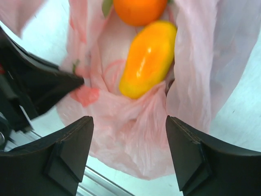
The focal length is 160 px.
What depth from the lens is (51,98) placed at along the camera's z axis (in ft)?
0.65

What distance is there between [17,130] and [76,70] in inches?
3.88

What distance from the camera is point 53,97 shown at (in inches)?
7.92

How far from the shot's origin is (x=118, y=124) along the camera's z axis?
0.24 metres

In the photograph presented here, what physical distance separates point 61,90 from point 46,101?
24 mm

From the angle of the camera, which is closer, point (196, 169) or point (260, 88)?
point (196, 169)

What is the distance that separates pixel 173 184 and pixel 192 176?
224mm

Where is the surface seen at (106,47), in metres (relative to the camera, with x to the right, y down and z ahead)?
(-0.040, -0.084, 0.271)

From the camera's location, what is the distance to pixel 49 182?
0.07 meters

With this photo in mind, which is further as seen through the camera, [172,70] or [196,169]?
[172,70]

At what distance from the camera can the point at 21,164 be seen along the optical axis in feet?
0.17

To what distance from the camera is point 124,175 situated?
0.29m

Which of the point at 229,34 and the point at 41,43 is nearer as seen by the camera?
the point at 229,34

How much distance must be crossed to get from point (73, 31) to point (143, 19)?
0.308 ft

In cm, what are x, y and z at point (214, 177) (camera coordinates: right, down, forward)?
(3.6, 3.5, 6.9)

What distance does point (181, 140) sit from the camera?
10.8 cm

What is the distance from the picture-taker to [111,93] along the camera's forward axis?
9.83 inches
